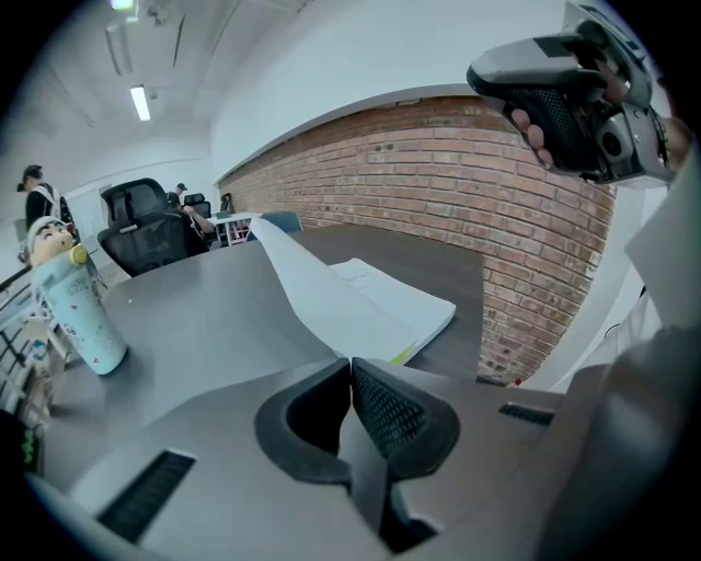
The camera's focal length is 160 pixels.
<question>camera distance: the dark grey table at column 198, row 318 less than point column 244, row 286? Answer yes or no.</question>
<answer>yes</answer>
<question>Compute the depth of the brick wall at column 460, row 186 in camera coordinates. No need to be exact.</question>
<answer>roughly 61 cm</answer>
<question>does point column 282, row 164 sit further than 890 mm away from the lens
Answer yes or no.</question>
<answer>yes</answer>
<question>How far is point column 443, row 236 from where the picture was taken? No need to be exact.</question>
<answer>roughly 74 cm</answer>
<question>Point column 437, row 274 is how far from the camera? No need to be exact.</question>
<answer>roughly 42 cm</answer>
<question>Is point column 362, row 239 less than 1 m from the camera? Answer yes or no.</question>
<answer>yes</answer>
